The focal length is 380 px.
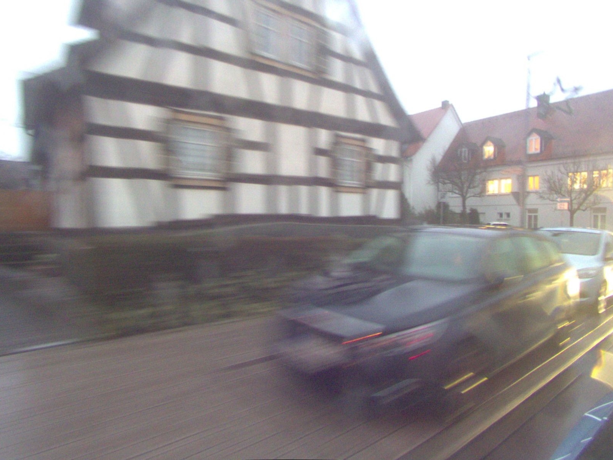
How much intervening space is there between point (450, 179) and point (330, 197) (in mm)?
25365

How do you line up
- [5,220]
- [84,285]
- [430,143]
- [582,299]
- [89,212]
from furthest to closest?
[430,143]
[5,220]
[582,299]
[89,212]
[84,285]

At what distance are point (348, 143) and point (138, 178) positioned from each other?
17.2 ft

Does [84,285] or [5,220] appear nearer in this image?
[84,285]

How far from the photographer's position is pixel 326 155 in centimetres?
920

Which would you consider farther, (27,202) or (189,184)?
(27,202)

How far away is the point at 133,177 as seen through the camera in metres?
6.56

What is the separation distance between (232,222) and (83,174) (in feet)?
9.25

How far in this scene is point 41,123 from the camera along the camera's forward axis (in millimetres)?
8199

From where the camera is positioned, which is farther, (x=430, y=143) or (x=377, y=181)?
(x=430, y=143)

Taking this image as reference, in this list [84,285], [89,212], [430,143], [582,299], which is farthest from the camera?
[430,143]

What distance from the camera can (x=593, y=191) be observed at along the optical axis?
25932 millimetres

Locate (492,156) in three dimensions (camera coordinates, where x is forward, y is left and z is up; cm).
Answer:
(3053, -1467, 554)

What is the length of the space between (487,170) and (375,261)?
34.4m

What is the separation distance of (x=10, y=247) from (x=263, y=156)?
6.26 m

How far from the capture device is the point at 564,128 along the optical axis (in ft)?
103

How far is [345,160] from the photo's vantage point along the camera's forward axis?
10.0 m

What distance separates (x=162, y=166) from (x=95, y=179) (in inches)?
43.7

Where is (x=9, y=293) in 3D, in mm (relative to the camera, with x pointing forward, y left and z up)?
(5798, 4661, -965)

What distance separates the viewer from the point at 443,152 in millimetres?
39581

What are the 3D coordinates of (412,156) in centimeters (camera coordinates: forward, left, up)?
(3698, -1022, 676)

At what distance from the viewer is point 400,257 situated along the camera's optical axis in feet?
16.7

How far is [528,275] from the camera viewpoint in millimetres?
3929
